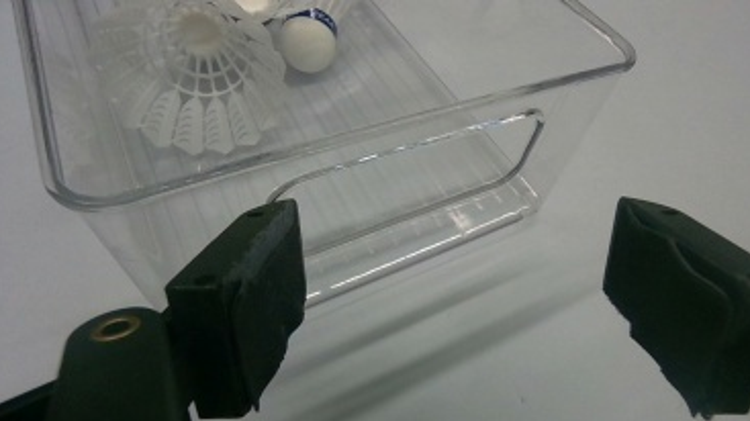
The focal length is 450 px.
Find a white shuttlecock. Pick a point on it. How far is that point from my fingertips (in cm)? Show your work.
Where the fingertips would meet: at (444, 226), depth ≈ 10.8 cm
White shuttlecock: at (189, 62), depth ≈ 20.8 cm
Forward = object depth - fingertip depth = 20.8 - 10.8 = 10.0 cm
Right of the fingertips ≈ -11.7 cm
Down from the fingertips ≈ -8.2 cm
Total distance = √(forward² + right² + down²) = √(10.0² + (-11.7)² + (-8.2)²) = 17.4 cm
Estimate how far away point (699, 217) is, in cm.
21.5
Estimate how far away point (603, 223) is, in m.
0.202
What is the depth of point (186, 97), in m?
0.203
